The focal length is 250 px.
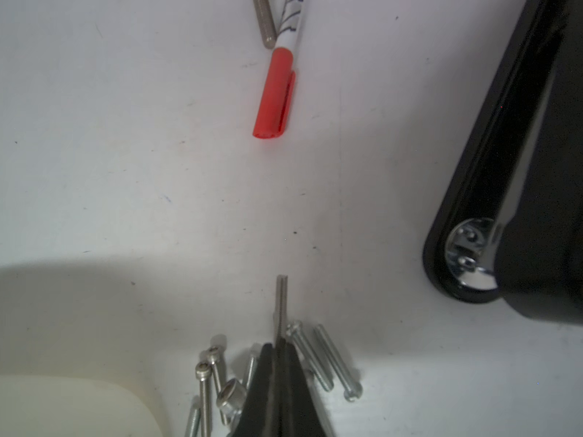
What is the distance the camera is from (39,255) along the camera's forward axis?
13.3 cm

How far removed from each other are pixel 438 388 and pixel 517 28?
0.522 feet

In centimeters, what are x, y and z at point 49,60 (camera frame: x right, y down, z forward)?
(-15.1, -9.2, 14.0)

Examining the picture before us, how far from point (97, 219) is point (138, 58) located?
0.297ft

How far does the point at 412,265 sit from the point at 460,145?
0.06 meters

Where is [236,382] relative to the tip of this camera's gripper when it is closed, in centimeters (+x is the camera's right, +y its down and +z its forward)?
(-2.0, 2.5, 2.4)

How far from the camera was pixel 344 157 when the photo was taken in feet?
0.41

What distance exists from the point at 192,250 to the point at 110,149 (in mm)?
75

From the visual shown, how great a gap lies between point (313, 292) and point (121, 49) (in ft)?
0.56

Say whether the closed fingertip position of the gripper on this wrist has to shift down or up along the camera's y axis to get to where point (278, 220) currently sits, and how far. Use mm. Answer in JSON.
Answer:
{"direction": "up", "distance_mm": 49}

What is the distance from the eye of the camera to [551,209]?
0.07m

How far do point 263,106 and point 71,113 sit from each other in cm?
12.1

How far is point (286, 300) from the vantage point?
0.12m

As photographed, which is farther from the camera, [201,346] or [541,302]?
[201,346]

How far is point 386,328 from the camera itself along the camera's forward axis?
122mm

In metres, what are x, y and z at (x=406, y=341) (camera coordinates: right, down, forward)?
(0.054, 0.054, 0.121)

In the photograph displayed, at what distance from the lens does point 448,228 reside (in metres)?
0.12

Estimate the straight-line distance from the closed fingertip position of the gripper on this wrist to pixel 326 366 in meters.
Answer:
0.04

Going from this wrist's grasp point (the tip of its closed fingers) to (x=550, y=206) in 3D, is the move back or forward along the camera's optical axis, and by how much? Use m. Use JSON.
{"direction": "back", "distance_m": 0.022}

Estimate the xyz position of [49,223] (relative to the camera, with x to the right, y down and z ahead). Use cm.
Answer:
(-14.4, 0.3, 13.4)

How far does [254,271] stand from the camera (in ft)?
0.41

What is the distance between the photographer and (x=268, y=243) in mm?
126

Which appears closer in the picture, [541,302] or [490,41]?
[541,302]

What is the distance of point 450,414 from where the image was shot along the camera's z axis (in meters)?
0.12
